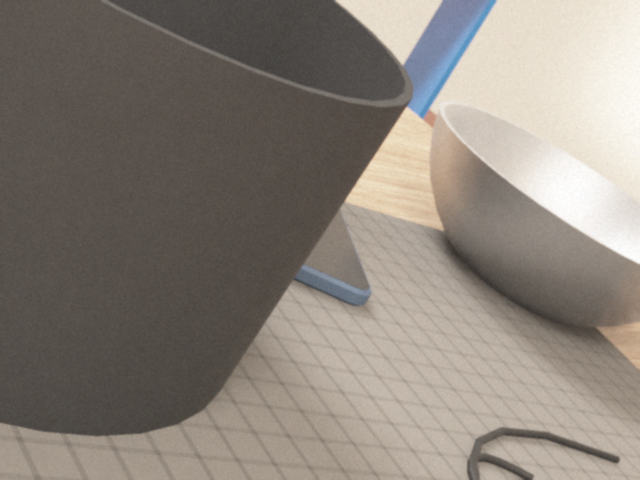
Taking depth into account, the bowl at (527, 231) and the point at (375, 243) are 0.075 m apart.
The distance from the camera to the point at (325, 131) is 0.324 m.
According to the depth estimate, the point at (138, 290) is 0.322 m from the camera.
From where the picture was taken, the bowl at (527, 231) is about 0.606 m away.
